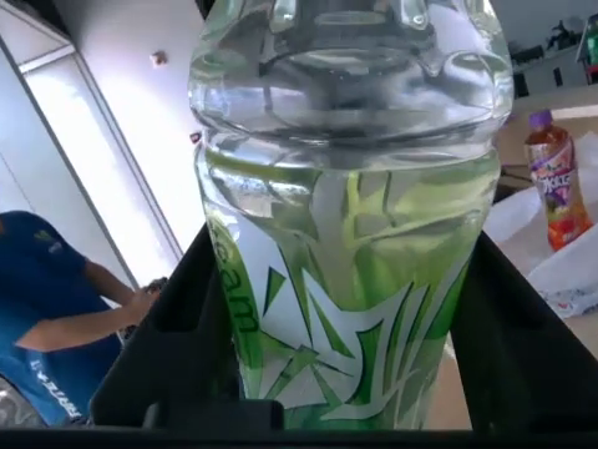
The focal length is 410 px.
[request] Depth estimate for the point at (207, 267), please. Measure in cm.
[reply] 9.9 centimeters
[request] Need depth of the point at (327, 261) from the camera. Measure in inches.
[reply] 3.0 inches
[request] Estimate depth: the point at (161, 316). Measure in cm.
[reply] 8.6 centimeters
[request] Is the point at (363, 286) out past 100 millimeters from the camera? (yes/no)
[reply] no
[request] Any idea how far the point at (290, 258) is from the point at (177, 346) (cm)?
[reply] 2.7 centimeters
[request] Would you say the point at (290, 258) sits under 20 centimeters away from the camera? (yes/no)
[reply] yes
